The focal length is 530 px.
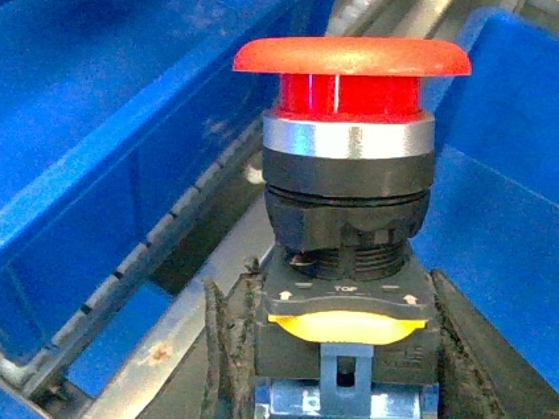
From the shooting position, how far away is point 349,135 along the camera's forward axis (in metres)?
0.075

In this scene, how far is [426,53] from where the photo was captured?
0.072 metres

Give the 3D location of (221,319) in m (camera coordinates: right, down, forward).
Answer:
(-0.009, 0.016, 0.080)

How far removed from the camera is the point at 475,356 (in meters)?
0.074

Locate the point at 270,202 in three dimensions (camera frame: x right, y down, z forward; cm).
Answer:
(-0.1, -0.1, 8.6)

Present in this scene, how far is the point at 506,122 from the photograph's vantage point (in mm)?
518

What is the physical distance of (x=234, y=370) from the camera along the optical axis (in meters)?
0.074

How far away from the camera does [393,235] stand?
8.0 centimetres

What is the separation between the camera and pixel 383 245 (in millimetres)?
81

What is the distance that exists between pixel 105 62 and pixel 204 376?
559 mm

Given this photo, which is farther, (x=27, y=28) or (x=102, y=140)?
(x=27, y=28)

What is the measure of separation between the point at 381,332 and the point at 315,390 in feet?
0.053

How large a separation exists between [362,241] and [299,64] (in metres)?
0.028

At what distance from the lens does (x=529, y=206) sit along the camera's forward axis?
552mm

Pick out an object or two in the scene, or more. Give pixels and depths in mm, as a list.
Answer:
- metal rail (147, 385): 365 mm

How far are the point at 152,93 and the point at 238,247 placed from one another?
17.1 cm

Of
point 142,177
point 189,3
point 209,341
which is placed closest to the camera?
point 209,341

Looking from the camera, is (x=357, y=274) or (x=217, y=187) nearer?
(x=357, y=274)
